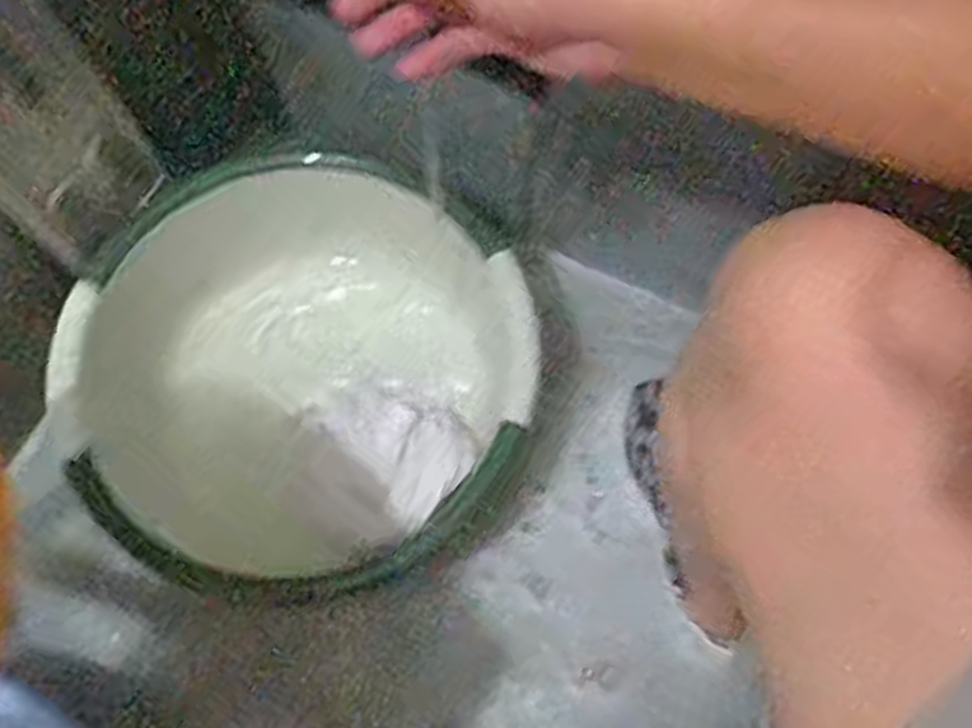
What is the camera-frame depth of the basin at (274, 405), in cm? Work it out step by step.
Edges: (70, 372), (539, 372)
Real size across the line of sight ~ 38.8 cm
Size in the image = 539 - 70 = 469 px
Focal length ~ 960 px
Depth = focal length * real size / size in the image = 960 * 38.8 / 469 = 79.4 cm
